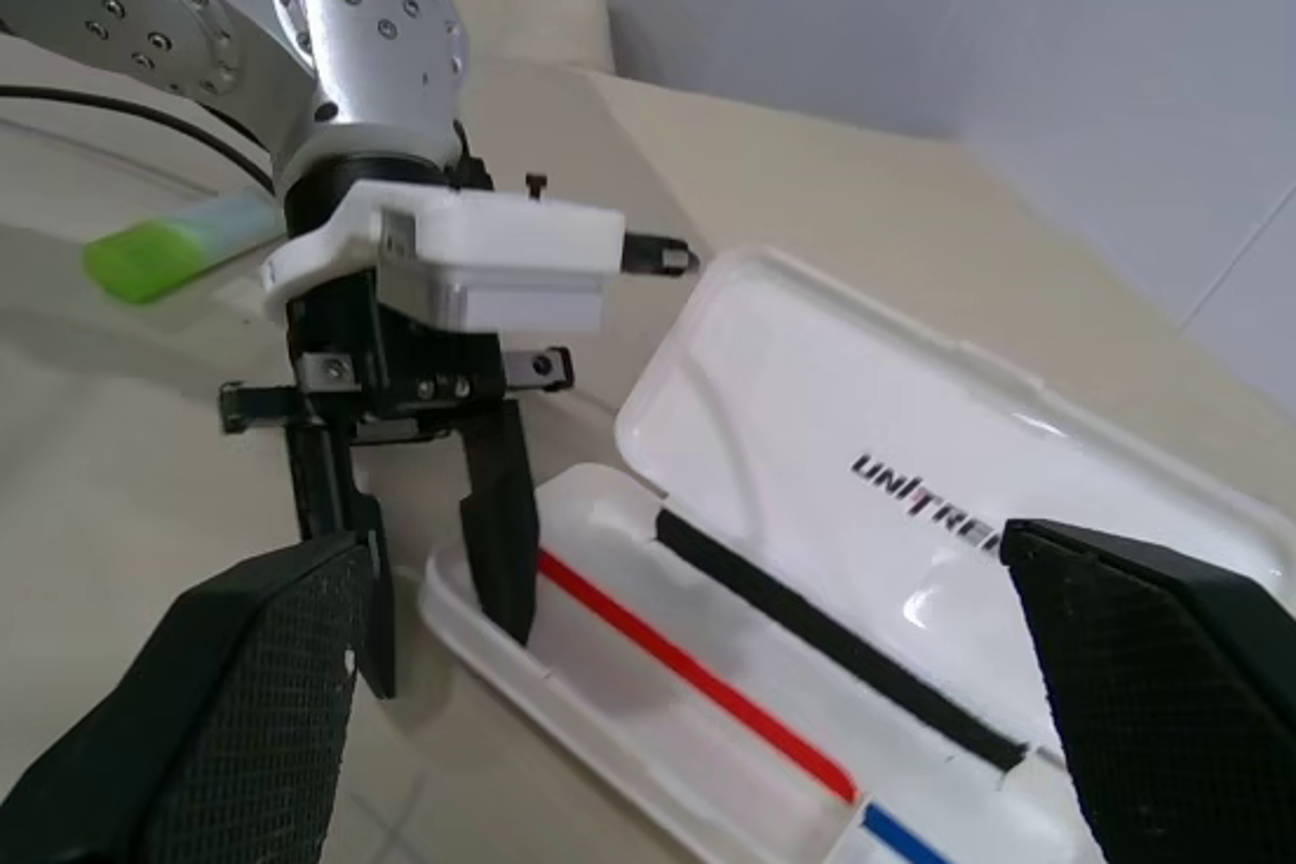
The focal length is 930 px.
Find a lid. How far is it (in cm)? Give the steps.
Position in the image: (853, 449)
Endpoints: (882, 649), (1033, 378)
Span in the image = sqrt((1033 - 882)**2 + (649 - 378)**2) = 310 px
True span ~ 9.6 cm
Distance = focal length * true span / span in the image = 930 * 9.6 / 310 = 28.8 cm
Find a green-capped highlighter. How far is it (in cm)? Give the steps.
Position in the image: (144, 261)
Endpoints: (172, 214), (196, 275)
Span in the image = sqrt((196 - 172)**2 + (275 - 214)**2) = 66 px
True span ~ 2.5 cm
Distance = focal length * true span / span in the image = 930 * 2.5 / 66 = 35.2 cm
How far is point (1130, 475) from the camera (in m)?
0.278
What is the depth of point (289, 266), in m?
0.228
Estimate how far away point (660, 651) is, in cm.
27.8
